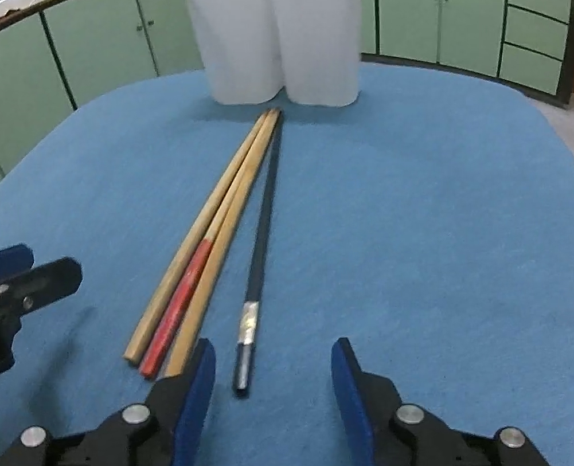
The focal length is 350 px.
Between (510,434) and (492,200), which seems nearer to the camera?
(510,434)

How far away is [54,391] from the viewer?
12.8cm

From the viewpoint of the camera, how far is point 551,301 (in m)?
0.139

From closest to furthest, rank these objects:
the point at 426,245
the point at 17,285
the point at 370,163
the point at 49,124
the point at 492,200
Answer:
1. the point at 17,285
2. the point at 426,245
3. the point at 492,200
4. the point at 370,163
5. the point at 49,124

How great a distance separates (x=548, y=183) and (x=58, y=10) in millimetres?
1628

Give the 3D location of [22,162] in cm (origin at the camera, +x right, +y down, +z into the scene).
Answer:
(-31.1, -9.2, 32.5)

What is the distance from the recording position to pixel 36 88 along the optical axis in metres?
1.056

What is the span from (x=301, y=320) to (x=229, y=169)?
123 millimetres

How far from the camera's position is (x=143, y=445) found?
0.065m

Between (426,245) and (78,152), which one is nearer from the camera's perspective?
(426,245)

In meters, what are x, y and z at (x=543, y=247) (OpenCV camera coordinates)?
(0.148, 0.005, 0.164)

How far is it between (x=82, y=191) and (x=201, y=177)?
0.105m

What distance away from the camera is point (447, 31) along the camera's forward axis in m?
1.577

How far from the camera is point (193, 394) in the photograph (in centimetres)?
8.8

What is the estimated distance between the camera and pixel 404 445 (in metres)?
0.066

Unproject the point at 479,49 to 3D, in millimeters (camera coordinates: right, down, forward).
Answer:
(1065, -1043, 1548)

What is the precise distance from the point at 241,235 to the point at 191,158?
0.100m

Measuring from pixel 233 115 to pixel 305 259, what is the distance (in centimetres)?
18.5

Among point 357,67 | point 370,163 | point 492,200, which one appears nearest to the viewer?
point 492,200

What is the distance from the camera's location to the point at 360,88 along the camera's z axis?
1.070 ft

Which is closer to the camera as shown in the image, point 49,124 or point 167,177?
point 167,177

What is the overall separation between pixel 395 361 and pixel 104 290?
15.1 centimetres

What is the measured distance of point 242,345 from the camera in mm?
136
